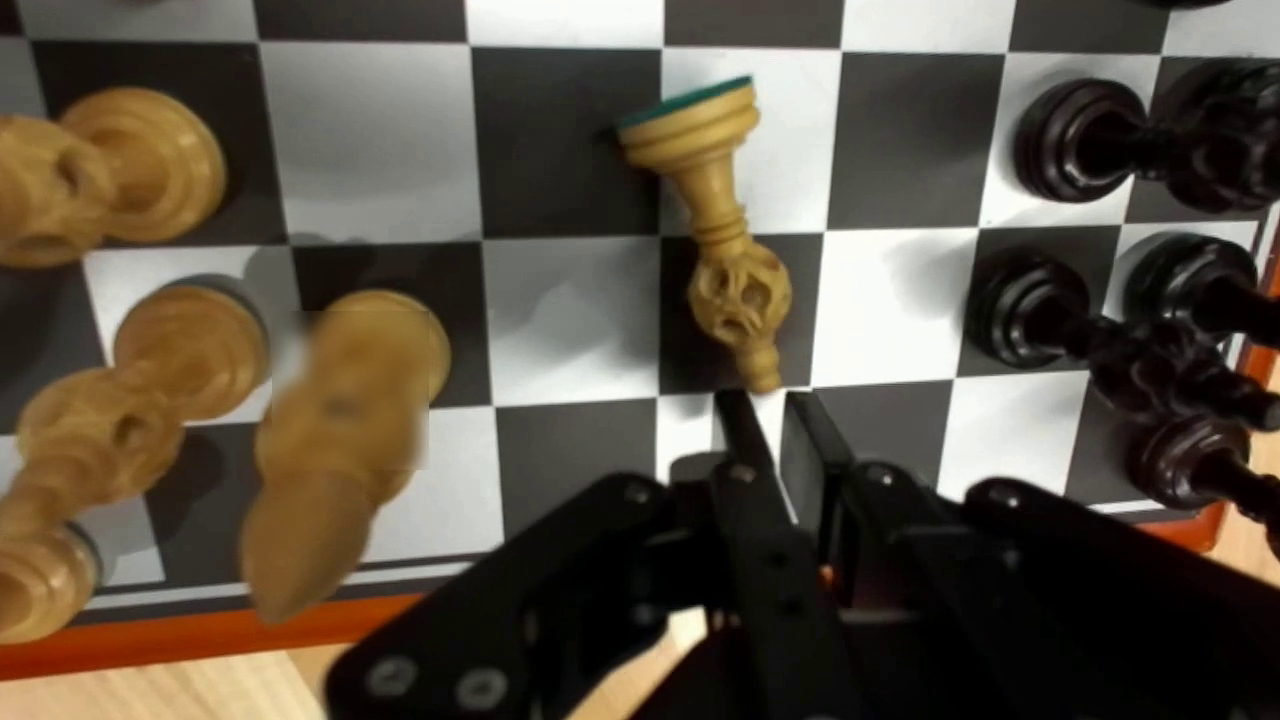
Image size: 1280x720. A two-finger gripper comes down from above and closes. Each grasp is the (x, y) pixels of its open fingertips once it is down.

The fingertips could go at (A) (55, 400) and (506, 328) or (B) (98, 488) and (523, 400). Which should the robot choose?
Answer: B

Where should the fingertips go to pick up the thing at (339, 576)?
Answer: [[101, 383], [538, 491]]

